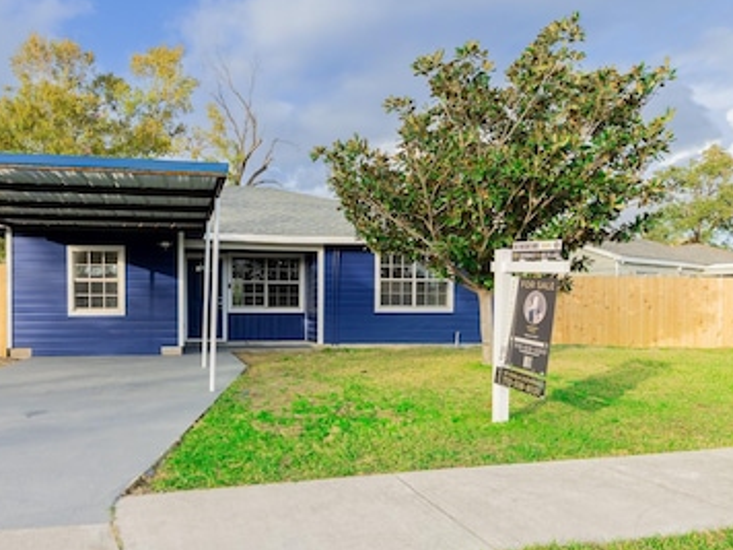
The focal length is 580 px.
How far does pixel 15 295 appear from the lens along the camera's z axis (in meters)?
10.7

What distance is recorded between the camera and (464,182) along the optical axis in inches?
321

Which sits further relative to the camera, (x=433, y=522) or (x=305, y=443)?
(x=305, y=443)

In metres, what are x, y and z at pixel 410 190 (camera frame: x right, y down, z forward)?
(0.56, -1.16, 8.64)

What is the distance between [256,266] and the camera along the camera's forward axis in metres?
13.9

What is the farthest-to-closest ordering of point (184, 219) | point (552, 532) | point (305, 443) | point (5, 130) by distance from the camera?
point (5, 130)
point (184, 219)
point (305, 443)
point (552, 532)

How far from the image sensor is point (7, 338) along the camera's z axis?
35.1 feet

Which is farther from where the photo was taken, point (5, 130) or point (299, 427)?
point (5, 130)

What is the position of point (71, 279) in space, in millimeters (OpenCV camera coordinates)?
(-5904, 59, 10933)

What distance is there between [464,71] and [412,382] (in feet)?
14.1

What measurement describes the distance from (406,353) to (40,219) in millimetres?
7481

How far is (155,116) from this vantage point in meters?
25.9

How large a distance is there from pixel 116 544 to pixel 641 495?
10.4 feet

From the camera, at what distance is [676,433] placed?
564 cm

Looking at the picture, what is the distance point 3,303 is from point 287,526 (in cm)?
1051

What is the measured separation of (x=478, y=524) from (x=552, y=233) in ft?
17.9

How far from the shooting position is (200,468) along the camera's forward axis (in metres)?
3.96

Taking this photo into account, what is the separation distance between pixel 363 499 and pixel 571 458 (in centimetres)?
194

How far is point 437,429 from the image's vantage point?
5426mm

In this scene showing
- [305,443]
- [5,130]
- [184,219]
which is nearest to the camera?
[305,443]

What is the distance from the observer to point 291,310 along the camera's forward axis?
1403cm

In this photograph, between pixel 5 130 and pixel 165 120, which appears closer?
pixel 5 130

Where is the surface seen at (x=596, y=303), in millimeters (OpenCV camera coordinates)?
(5684, 822, 16130)
